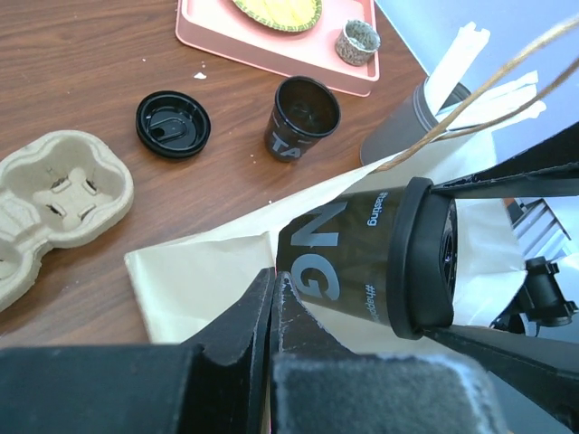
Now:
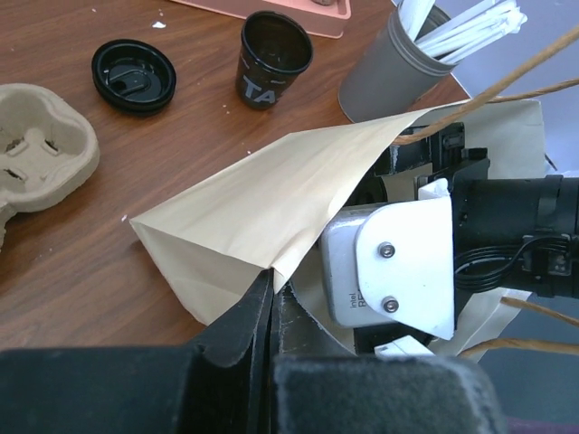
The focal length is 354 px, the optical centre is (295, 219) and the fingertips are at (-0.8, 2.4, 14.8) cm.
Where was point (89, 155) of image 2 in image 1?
[124, 201]
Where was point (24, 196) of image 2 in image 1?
[63, 235]
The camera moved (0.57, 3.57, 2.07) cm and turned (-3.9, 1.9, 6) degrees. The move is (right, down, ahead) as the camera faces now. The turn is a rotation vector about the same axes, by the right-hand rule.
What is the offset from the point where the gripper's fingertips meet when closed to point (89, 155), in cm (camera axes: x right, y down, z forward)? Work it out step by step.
Match in image 1: (124, 201)
Lens distortion: small
Without the rotation = (124, 201) rotated by (3.9, -1.9, -6) degrees = (106, 195)
Disparity in y = 195 − 155 = 40 px
Pixels from centre = 195 − 219 = -24 px
Depth = (focal length × move down − pixels from centre × move ahead) / disparity = (354 × 3.57 − (-24) × 2.07) / 40 = (1263.78 − (-49.68)) / 40 = 1313.46 / 40 = 32.8 cm
Right of the camera ≈ -19.4 cm
Down from the camera ≈ -6.0 cm
From the fingertips = (right, down, depth) − fingertips = (-19.4, -6.0, 32.8) − (-0.8, 2.4, 14.8) = (-18.6, -8.4, 18.0) cm
Is that point where the fingertips would close? no
